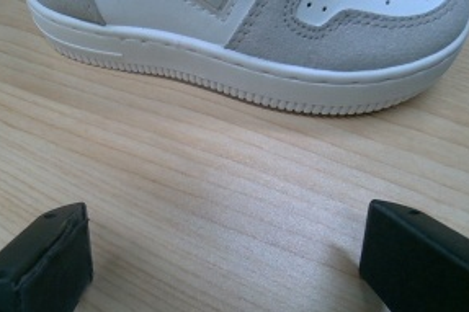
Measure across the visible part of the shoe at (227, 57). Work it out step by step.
Actual size ≈ 14.5 cm
Edges: (69, 57), (455, 57)
Apparent size = 455 - 69 = 386 px
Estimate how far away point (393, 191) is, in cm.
11.9
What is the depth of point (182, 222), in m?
0.113
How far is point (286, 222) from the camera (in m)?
0.114
